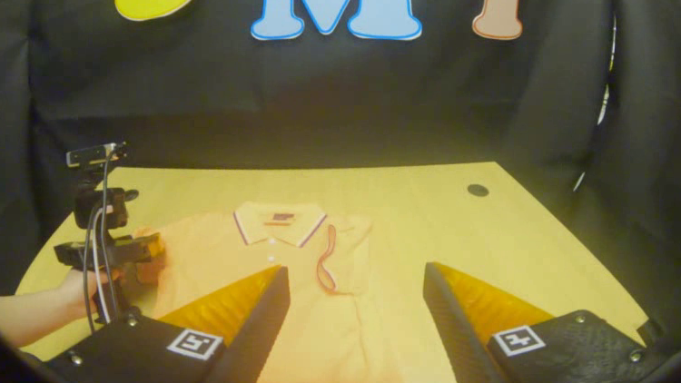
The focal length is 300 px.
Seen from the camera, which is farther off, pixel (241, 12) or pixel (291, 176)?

pixel (291, 176)

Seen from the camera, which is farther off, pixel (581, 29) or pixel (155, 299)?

pixel (581, 29)

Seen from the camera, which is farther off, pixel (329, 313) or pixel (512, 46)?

pixel (512, 46)

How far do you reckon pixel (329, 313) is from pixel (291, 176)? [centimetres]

40.0

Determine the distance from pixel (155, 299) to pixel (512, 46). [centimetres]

92.2

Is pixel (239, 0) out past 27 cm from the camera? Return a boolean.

True

